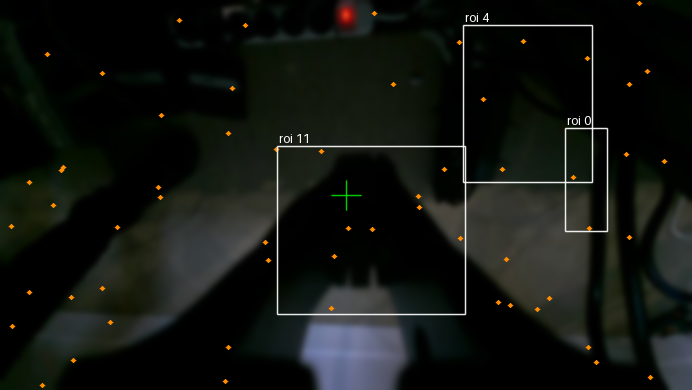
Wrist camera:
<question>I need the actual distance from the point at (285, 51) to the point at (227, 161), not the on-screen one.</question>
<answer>about 12.1in</answer>
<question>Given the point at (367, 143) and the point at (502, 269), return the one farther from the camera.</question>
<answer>the point at (502, 269)</answer>
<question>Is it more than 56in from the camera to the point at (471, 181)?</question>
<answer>nope</answer>
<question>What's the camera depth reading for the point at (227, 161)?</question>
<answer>about 30.8in</answer>
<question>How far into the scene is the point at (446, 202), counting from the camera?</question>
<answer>about 31.9in</answer>
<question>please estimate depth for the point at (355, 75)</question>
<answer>about 25.1in</answer>
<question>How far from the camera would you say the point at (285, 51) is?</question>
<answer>about 24.6in</answer>
